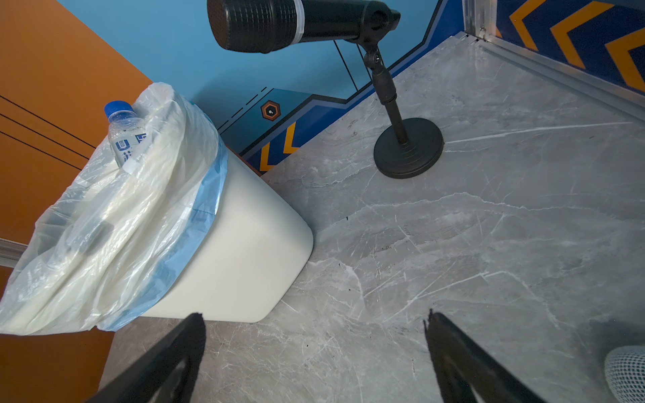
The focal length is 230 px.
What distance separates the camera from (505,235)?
27.1 cm

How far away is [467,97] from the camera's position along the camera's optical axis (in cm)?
38.5

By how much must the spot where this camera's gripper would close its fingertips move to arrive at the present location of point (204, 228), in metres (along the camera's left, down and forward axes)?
(0.113, -0.018, 0.138)

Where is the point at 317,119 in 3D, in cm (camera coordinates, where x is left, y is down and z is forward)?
(-0.6, -17.7, 55.9)

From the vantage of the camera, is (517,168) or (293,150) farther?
(293,150)

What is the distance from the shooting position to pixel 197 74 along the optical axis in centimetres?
43.6

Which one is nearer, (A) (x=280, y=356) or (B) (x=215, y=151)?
(B) (x=215, y=151)

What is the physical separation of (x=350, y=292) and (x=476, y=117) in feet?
1.07

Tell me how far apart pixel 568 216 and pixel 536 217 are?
2.6 centimetres

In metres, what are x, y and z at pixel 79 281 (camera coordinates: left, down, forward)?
(0.184, 0.063, 0.176)

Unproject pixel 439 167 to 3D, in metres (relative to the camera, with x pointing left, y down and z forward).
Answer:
(-0.196, -0.042, 0.355)

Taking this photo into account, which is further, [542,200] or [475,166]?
[475,166]

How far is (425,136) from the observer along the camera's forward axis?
37.5cm

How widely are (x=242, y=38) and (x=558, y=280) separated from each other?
365mm

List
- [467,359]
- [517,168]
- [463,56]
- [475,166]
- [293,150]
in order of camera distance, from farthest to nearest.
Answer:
[293,150]
[463,56]
[475,166]
[517,168]
[467,359]

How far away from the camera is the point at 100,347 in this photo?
2.136ft

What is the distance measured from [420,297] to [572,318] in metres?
0.13

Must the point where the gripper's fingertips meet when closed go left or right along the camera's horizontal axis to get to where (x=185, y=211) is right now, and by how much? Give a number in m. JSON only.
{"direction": "left", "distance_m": 0.122}

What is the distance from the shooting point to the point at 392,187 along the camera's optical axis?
1.257 ft

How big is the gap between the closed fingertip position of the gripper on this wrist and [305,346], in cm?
29.3

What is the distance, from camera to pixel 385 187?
390mm

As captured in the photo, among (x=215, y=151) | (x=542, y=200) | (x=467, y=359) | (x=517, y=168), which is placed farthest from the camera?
(x=517, y=168)

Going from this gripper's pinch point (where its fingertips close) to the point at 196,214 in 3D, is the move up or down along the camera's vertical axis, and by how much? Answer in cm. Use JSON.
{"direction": "up", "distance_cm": 3.3}

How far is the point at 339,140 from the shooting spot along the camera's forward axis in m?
0.51

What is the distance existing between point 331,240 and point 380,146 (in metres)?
0.18

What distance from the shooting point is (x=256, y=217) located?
0.29m
